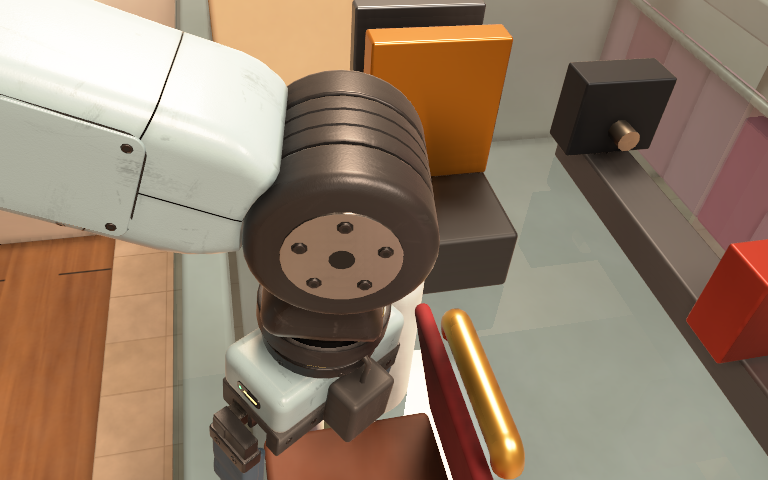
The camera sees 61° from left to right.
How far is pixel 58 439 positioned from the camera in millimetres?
1492

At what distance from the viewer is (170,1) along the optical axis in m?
1.569

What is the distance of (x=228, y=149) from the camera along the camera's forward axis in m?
0.230

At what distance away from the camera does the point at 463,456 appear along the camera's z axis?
327 millimetres

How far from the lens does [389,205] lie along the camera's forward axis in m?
0.242

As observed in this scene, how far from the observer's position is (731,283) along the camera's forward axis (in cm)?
51.9

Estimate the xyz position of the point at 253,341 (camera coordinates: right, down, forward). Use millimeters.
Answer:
(-69, 54, 345)

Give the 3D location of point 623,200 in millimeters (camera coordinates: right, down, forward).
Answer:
(258, -43, 705)

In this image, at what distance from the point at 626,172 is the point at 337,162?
0.585m

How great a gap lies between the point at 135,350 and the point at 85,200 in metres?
1.539

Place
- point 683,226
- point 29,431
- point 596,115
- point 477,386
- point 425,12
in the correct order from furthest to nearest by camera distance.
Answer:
1. point 29,431
2. point 596,115
3. point 683,226
4. point 425,12
5. point 477,386

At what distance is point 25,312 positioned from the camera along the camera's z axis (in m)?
1.754

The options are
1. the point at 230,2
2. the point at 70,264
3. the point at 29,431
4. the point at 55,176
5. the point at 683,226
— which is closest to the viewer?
the point at 55,176

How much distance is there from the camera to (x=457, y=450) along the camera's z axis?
1.146 feet

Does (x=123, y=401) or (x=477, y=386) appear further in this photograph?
(x=123, y=401)

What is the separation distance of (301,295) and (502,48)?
1.289ft

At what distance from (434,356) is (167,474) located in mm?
1253

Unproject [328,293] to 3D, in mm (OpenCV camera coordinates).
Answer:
(-23, 22, 273)

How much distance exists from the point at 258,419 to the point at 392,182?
6.82 inches

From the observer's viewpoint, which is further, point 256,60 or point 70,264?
point 70,264

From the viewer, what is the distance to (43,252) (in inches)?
75.66

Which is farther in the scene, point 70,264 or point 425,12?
point 70,264

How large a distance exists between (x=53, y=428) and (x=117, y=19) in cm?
152.0
